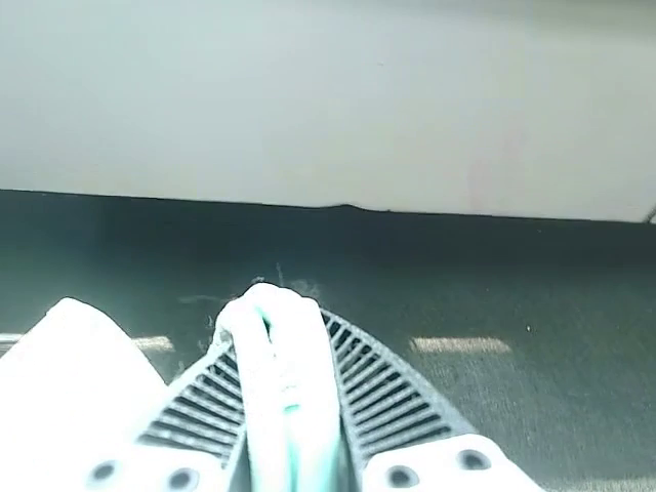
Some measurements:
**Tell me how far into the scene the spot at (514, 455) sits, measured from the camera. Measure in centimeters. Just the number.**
31

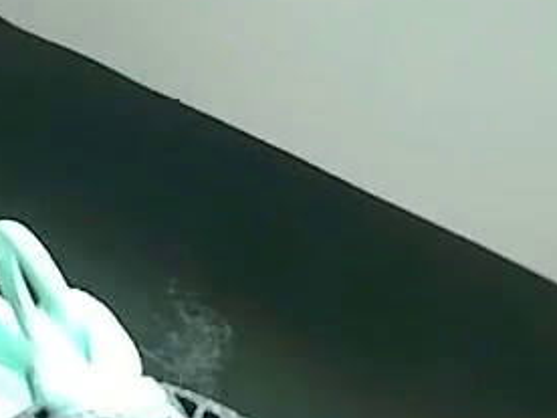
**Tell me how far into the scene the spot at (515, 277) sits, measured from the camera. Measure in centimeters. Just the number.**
47

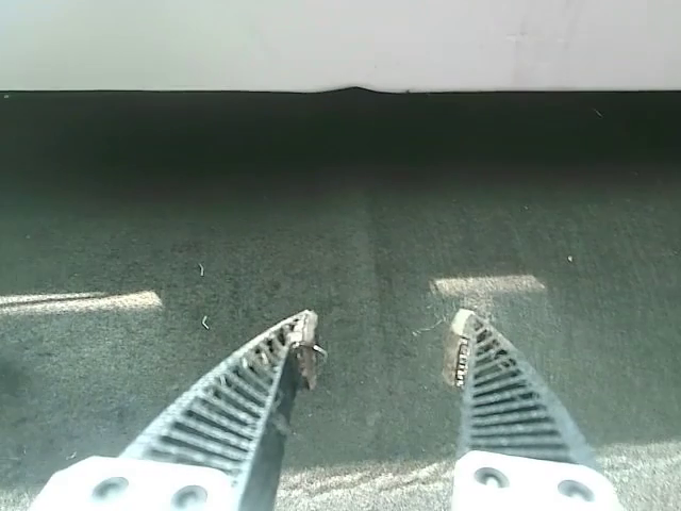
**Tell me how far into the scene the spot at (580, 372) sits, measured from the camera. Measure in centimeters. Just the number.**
31

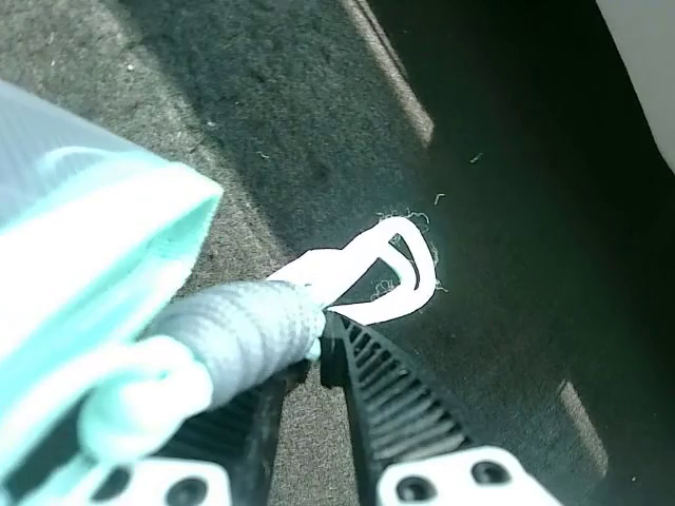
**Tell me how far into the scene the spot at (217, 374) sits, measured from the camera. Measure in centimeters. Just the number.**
8

